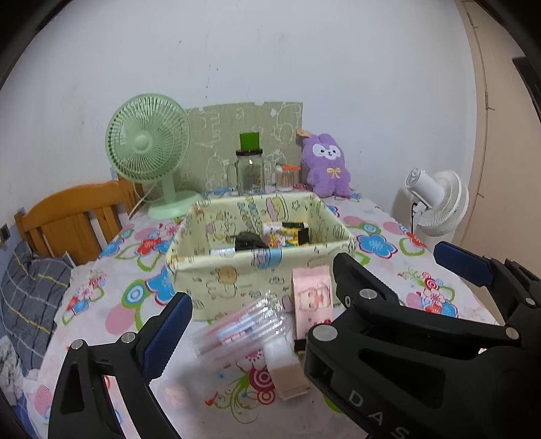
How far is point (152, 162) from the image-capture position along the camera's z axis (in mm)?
388

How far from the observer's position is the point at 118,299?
253mm

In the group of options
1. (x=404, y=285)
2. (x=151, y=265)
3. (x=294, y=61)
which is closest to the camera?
(x=404, y=285)

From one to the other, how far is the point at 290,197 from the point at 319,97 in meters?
0.482

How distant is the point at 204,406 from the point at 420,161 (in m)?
1.074

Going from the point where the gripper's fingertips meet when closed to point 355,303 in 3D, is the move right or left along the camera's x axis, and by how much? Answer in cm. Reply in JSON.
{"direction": "right", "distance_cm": 3.0}

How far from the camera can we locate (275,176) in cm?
62.6

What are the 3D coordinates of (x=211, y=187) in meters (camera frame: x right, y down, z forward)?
(-0.205, -0.163, 0.666)

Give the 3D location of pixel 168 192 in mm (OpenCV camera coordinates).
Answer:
(-292, -122, 524)

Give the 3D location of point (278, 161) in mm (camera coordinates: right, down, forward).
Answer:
(19, -246, 662)

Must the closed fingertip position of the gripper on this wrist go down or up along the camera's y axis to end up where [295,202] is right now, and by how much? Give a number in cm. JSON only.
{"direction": "up", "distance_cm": 8.8}

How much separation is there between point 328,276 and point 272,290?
0.060 metres

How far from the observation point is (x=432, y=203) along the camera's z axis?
62.2 cm

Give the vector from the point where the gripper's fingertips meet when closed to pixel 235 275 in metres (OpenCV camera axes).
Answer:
(-0.035, 0.003, 0.066)

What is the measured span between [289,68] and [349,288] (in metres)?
0.695

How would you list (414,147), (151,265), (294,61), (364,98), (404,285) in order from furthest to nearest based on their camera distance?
(414,147)
(364,98)
(294,61)
(151,265)
(404,285)

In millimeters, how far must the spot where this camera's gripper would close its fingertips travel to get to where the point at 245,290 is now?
85

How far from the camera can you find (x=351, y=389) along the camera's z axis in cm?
4.5

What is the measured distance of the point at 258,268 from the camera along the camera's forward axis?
7.73 inches

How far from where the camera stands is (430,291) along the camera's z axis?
248 mm

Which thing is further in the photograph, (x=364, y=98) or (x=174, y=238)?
(x=364, y=98)

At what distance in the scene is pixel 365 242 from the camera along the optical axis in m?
0.374

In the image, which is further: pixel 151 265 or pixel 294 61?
pixel 294 61

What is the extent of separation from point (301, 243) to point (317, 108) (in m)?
0.518

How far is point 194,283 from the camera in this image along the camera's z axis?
19.2 centimetres

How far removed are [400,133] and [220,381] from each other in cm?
94.8
